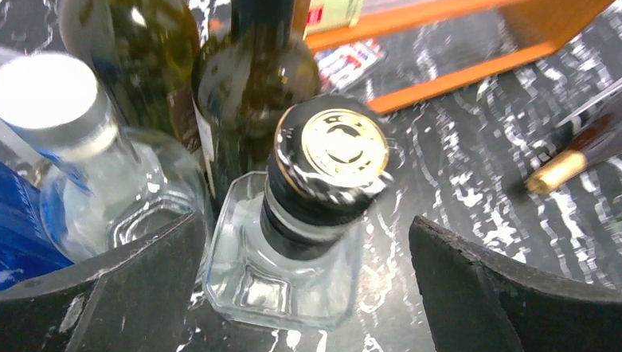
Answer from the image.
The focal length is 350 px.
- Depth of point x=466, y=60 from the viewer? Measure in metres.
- about 0.51 metres
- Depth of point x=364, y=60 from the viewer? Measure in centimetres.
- about 43 centimetres
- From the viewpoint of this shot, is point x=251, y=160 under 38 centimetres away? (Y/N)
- Y
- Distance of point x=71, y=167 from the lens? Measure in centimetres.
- about 14 centimetres
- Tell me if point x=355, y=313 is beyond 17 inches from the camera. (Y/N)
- N
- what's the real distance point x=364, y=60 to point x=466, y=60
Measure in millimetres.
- about 187 millimetres
